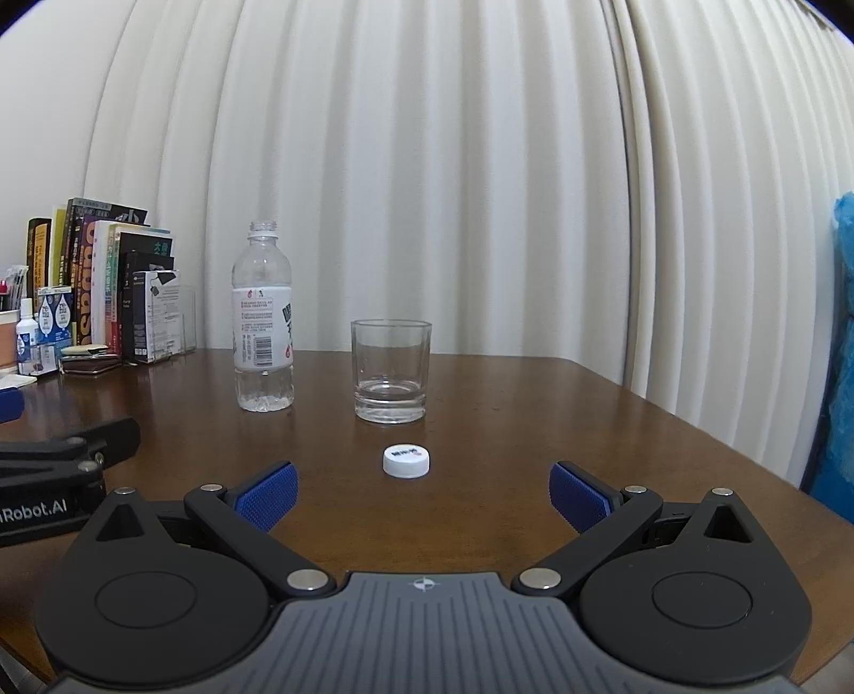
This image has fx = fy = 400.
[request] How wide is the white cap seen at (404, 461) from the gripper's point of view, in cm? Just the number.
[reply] 2.9
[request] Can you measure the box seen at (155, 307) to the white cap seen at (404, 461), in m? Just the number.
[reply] 0.549
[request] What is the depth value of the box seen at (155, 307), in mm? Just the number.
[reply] 539
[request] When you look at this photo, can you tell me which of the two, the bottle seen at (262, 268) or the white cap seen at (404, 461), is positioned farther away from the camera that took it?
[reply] bottle
